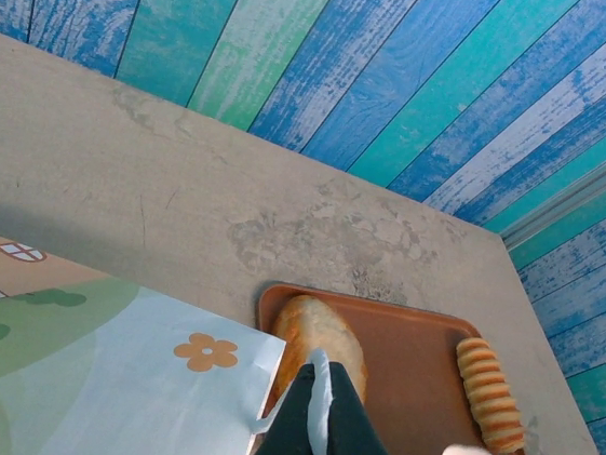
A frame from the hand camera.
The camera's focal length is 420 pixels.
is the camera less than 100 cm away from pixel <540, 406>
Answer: yes
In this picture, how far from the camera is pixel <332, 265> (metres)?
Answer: Around 0.553 m.
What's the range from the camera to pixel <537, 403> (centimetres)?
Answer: It's about 62.9 cm away.
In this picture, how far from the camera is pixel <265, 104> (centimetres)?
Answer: About 61.2 cm.
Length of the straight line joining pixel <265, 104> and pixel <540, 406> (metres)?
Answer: Roughly 0.621 m.
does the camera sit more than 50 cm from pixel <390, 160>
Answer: yes
